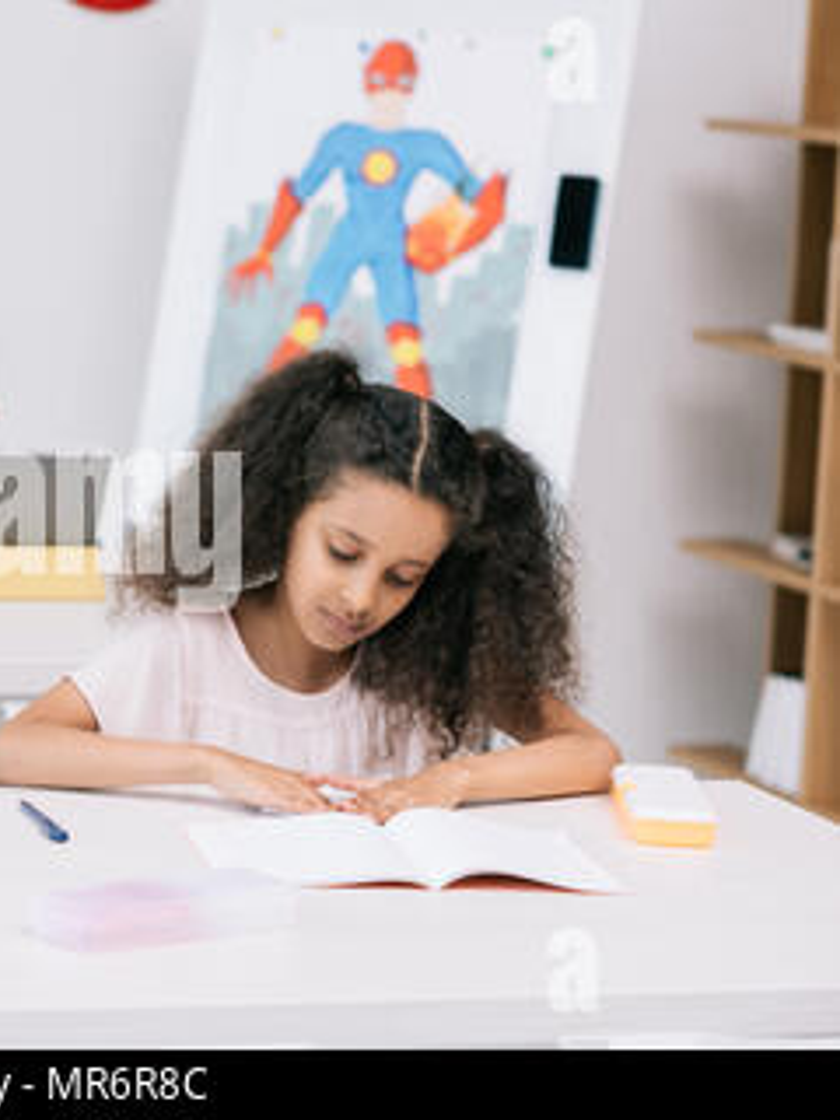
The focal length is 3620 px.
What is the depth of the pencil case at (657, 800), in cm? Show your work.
Opposite edges: (613, 806), (713, 806)
True size across the line of sight ~ 7.7 cm
Size in pixels = 713 - 613 = 100 px
Depth = focal length * true size / size in pixels = 3620 * 7.7 / 100 = 278.7 cm
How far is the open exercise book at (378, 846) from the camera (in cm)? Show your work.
Opposite edges: (193, 846), (589, 855)
True size across the line of sight ~ 29.6 cm
Size in pixels = sqrt((589 - 193)**2 + (855 - 846)**2) = 396 px
Depth = focal length * true size / size in pixels = 3620 * 29.6 / 396 = 270.6 cm
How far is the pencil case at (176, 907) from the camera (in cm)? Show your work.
Opposite edges: (29, 920), (293, 900)
True size across the line of sight ~ 18.3 cm
Size in pixels = sqrt((293 - 29)**2 + (920 - 900)**2) = 265 px
Depth = focal length * true size / size in pixels = 3620 * 18.3 / 265 = 250.0 cm
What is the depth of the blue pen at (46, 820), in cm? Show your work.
Opposite edges: (19, 802), (66, 843)
True size across the line of sight ~ 4.7 cm
Size in pixels = sqrt((66 - 19)**2 + (843 - 802)**2) = 62 px
Depth = focal length * true size / size in pixels = 3620 * 4.7 / 62 = 274.4 cm
